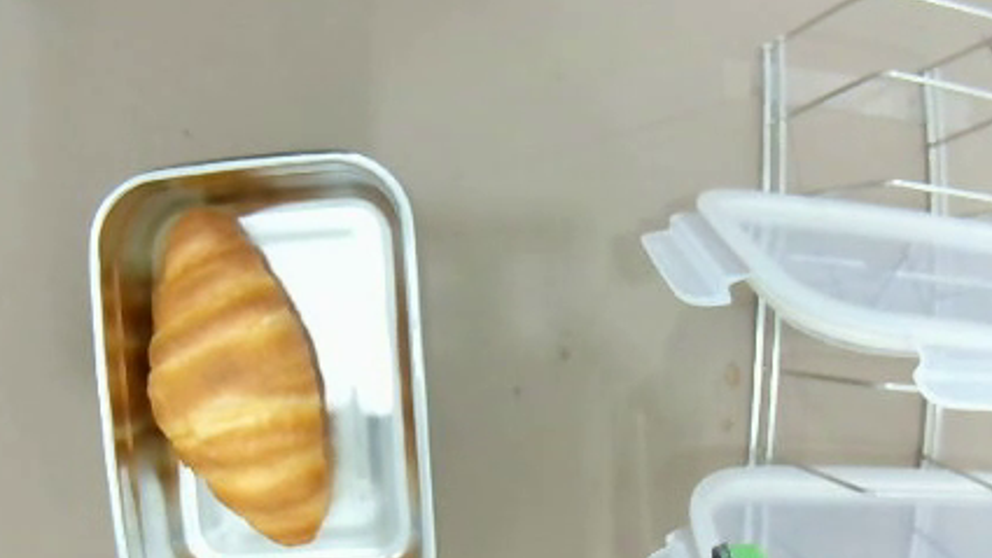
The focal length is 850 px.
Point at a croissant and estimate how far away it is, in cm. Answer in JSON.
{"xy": [234, 377], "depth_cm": 32.3}
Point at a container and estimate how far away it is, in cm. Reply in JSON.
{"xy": [327, 220], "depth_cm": 36.3}
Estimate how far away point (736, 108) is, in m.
0.36
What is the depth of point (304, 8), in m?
0.35
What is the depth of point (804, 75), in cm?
35.6
